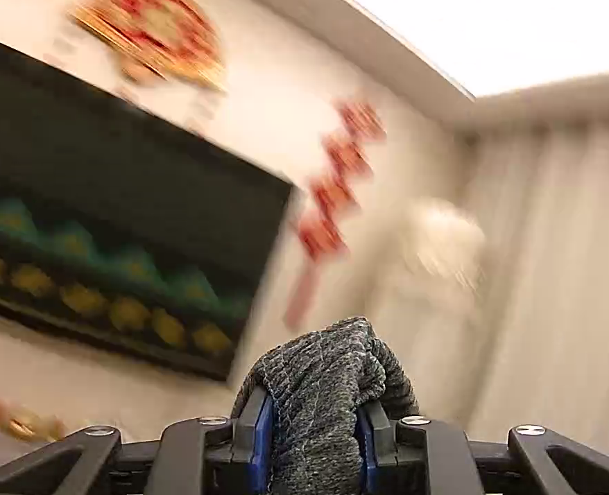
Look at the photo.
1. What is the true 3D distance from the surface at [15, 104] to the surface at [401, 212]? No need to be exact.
6ft
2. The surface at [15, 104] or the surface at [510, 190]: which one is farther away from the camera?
The surface at [510, 190]
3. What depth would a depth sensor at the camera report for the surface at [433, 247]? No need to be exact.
7ft
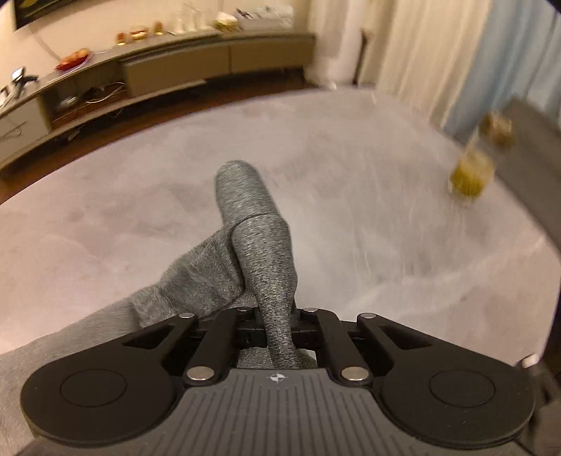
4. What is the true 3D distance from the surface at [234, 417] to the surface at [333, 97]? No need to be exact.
2ft
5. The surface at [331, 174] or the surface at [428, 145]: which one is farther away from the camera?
The surface at [428, 145]
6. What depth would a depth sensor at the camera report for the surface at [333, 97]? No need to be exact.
2ft
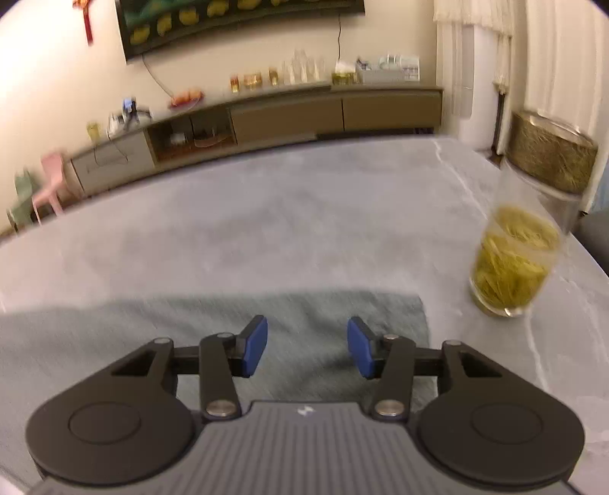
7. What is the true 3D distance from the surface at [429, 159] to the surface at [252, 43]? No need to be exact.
5ft
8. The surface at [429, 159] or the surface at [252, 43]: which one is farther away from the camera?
The surface at [252, 43]
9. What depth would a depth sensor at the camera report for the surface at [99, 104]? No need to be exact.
5ft
